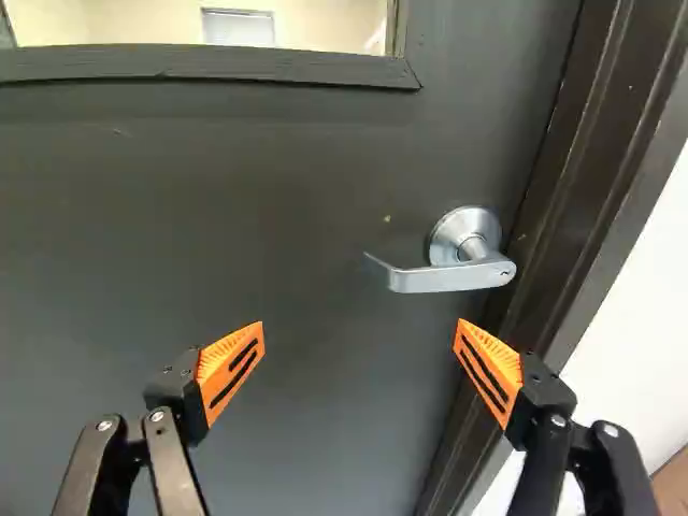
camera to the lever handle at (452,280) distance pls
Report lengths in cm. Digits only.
23.0

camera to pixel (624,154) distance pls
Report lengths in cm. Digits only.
19.1

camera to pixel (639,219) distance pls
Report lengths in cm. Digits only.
20.5

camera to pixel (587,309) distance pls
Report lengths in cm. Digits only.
24.9

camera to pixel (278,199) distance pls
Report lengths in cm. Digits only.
23.8

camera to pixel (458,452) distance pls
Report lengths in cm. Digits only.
45.2

